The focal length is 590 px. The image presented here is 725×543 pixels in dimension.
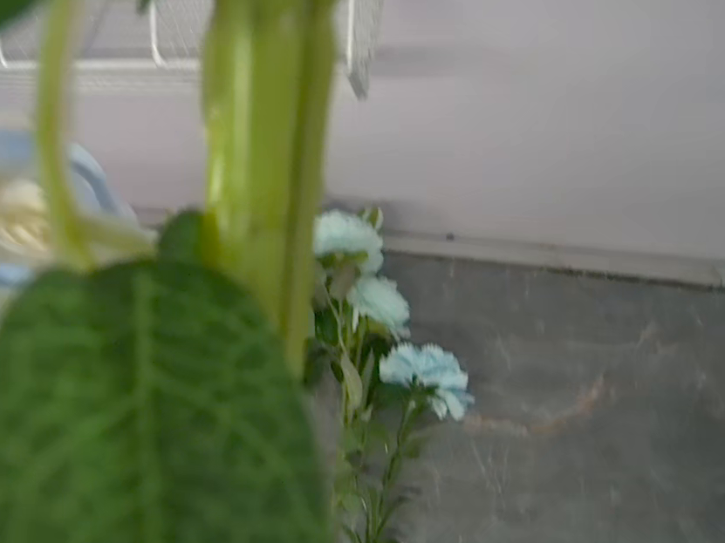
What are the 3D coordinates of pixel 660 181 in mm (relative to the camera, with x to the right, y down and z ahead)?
(210, -60, 497)

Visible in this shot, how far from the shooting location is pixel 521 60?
1.471 ft

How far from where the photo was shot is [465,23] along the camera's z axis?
43.7 cm

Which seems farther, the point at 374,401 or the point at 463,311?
the point at 463,311

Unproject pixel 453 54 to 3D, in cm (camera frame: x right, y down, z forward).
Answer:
(5.9, -14.4, 45.6)

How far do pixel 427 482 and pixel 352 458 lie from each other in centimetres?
6.2

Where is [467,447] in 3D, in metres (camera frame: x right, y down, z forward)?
(0.080, 0.135, 0.501)

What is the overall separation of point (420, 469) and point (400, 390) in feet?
0.199

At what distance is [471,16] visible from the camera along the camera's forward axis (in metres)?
0.431

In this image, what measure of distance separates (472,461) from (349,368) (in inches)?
4.66

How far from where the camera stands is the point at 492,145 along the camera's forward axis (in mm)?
506

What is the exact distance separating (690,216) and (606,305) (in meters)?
0.096

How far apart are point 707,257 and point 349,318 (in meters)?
0.283

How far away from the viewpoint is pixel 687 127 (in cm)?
46.1

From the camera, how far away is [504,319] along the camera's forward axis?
571mm

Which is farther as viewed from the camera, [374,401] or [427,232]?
[427,232]

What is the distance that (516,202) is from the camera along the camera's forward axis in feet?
1.770

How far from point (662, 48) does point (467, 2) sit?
0.397 ft

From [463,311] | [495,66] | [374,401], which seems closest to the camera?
[495,66]

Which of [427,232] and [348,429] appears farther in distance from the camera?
[427,232]

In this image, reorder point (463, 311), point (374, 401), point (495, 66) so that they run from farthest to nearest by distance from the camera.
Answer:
point (463, 311) > point (374, 401) > point (495, 66)

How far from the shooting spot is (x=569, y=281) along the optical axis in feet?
1.941

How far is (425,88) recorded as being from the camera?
48.0cm
